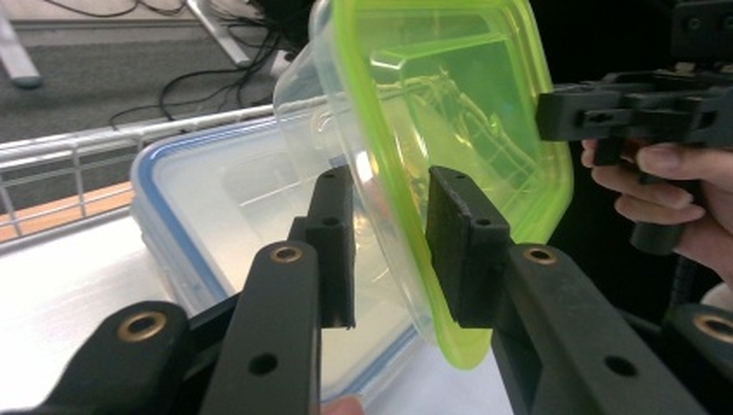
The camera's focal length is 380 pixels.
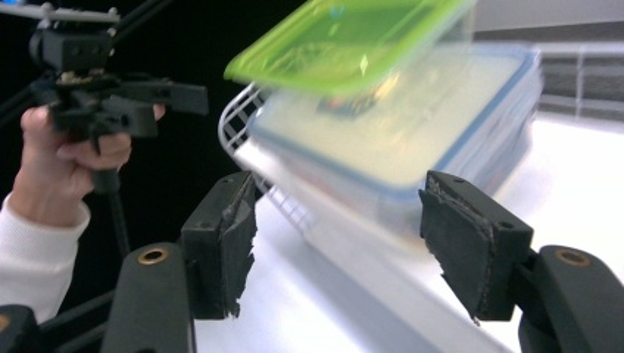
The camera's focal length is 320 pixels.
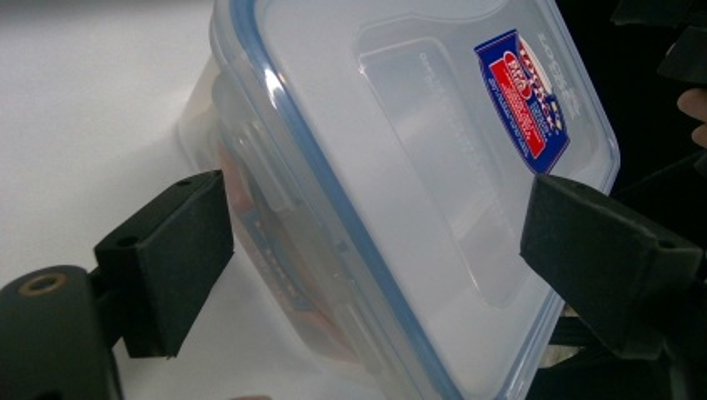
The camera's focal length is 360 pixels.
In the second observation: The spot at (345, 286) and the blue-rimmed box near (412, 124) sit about 31.0 centimetres from each other.
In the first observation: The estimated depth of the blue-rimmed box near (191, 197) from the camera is 14.5 centimetres.
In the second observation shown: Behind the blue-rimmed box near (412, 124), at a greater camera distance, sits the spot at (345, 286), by 25.3 centimetres.
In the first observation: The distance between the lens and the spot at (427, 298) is 11.2 centimetres.
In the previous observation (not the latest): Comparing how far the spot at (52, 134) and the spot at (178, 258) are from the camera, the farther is the spot at (52, 134).
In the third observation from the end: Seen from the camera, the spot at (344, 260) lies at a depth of 8.4 centimetres.
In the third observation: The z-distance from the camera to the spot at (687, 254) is 6.4 centimetres.
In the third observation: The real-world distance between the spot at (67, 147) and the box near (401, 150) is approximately 9.5 centimetres.
